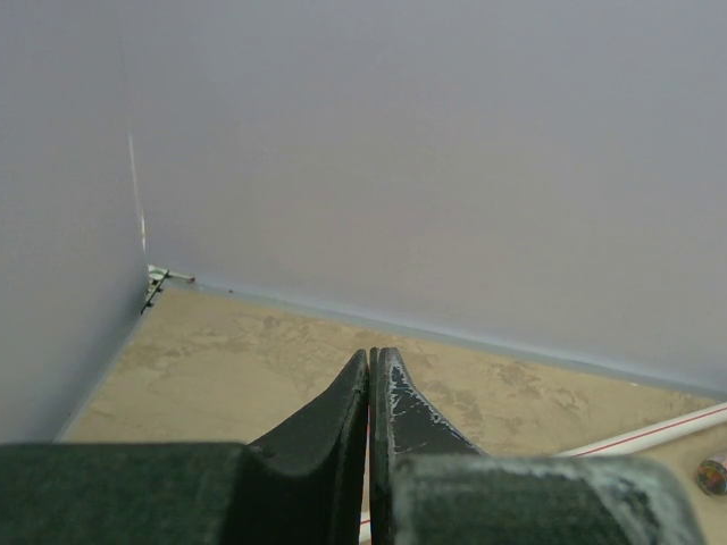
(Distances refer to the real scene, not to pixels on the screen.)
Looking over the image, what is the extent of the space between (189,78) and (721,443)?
809 mm

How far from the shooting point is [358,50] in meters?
0.476

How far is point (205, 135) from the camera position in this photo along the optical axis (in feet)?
1.839

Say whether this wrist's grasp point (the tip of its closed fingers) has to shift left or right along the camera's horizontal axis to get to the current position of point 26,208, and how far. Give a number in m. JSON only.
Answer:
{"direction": "left", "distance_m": 0.288}

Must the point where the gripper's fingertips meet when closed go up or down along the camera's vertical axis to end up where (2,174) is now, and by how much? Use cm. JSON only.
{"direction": "up", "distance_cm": 10.2}

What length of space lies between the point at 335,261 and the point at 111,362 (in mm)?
288

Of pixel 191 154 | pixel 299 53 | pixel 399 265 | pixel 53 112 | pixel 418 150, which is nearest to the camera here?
pixel 53 112

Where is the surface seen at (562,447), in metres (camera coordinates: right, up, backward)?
(0.251, -0.221, -0.590)

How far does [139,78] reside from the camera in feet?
1.735

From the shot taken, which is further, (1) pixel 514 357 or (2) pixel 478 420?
(1) pixel 514 357

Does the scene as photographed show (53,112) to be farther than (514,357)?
No

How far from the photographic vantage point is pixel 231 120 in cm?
54.4

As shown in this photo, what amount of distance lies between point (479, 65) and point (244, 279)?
41.7 cm

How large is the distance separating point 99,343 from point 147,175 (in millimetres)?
206

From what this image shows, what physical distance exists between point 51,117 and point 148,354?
0.914 feet

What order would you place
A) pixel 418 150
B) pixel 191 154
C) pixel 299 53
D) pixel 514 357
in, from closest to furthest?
pixel 299 53 → pixel 418 150 → pixel 191 154 → pixel 514 357

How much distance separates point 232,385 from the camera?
58.3 centimetres

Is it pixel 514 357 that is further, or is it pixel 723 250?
pixel 514 357

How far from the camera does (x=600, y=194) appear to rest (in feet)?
1.755

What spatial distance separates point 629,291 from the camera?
2.022 feet

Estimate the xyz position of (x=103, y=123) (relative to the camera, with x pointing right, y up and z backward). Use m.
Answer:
(-0.263, 0.152, -0.520)

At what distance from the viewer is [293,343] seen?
0.645m

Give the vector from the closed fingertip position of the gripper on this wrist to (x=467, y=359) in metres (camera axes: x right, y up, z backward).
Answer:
(0.142, -0.096, -0.528)

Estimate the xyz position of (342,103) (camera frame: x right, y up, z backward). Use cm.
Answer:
(-2.1, 17.6, -51.3)

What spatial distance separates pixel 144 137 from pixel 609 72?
1.640ft

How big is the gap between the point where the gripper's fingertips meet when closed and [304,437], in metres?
0.070

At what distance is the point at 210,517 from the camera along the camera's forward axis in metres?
0.030
